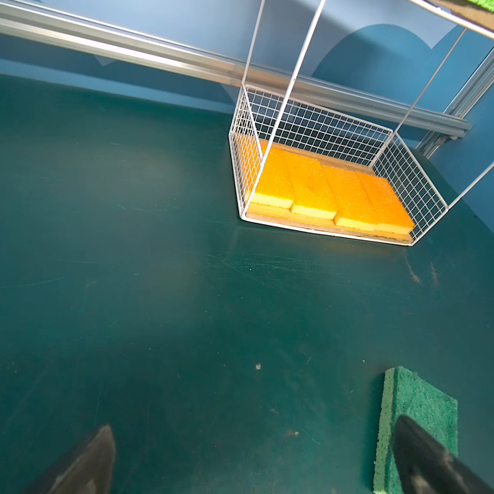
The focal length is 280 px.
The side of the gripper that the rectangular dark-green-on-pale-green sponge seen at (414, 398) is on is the right.
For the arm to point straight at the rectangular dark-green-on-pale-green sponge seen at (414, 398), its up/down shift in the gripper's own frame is 15 centimeters down.
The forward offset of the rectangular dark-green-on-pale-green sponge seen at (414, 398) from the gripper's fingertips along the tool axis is 12 centimeters.
